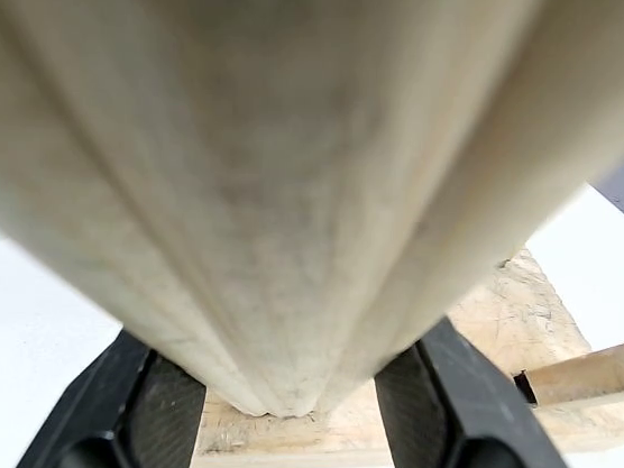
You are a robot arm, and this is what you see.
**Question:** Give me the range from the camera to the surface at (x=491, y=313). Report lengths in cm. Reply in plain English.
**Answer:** From the viewpoint of this photo, the surface at (x=491, y=313) is 17.5cm away.

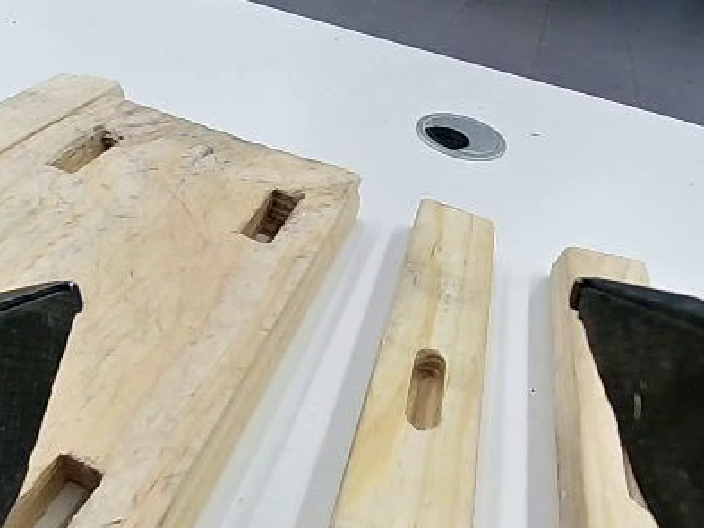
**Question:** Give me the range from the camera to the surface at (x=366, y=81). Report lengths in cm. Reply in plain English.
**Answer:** From the viewpoint of this photo, the surface at (x=366, y=81) is 39.8cm away.

